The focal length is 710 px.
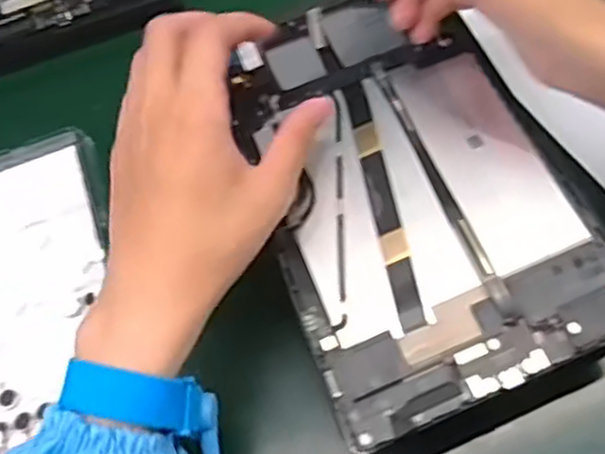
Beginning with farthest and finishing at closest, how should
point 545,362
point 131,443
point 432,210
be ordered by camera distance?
point 432,210, point 545,362, point 131,443

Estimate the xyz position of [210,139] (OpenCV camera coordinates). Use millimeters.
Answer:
(-39, -38, 306)

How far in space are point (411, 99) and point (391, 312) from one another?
0.12 m

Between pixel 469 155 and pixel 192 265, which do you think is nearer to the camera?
pixel 192 265

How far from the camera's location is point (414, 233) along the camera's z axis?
0.35 metres

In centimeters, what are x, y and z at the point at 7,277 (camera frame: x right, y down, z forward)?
(-16.9, 2.8, 42.1)

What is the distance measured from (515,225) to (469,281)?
3.8 cm

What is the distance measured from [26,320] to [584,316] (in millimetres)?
294

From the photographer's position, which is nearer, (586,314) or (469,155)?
(586,314)

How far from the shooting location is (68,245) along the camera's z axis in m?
0.42

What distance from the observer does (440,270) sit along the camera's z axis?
13.37 inches

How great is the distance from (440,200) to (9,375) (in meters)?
0.25

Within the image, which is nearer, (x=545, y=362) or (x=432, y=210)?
(x=545, y=362)

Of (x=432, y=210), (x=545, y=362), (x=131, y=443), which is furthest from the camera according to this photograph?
(x=432, y=210)

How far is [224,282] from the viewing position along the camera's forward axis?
12.09 inches

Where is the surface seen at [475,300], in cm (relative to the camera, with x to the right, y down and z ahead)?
(8.0, 3.4, 32.9)

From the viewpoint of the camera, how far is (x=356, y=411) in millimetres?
314

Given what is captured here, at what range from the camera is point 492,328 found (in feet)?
1.06

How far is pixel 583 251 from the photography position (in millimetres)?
330

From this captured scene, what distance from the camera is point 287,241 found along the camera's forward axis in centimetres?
35.5

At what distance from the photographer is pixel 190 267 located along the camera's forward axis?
11.83 inches

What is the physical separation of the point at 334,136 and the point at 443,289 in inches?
4.03

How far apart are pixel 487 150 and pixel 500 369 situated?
0.377 ft
